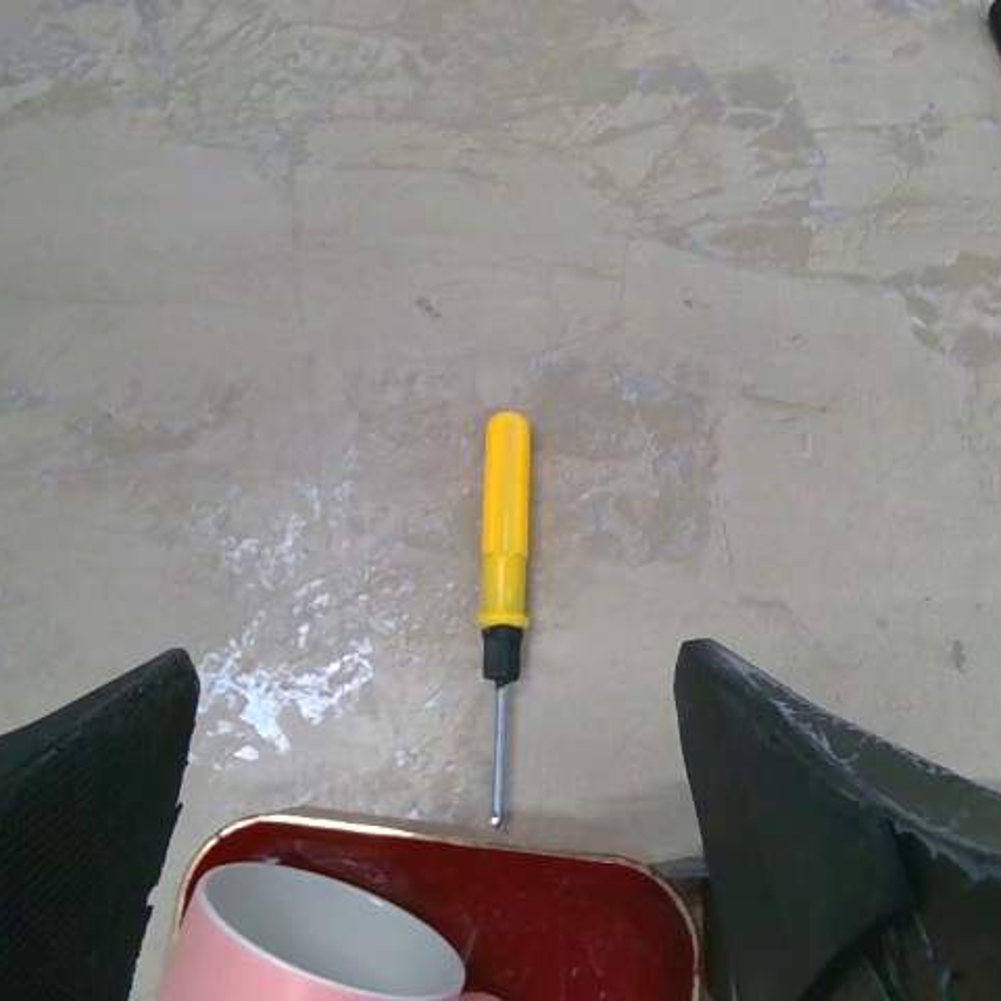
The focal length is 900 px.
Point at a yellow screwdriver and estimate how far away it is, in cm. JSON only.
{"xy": [503, 620], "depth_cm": 31.2}
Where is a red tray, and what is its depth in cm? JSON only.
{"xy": [564, 922], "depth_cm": 29.2}
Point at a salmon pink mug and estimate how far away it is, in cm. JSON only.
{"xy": [288, 937], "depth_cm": 24.7}
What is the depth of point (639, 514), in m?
0.338
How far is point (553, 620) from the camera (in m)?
0.328
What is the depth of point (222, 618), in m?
0.334
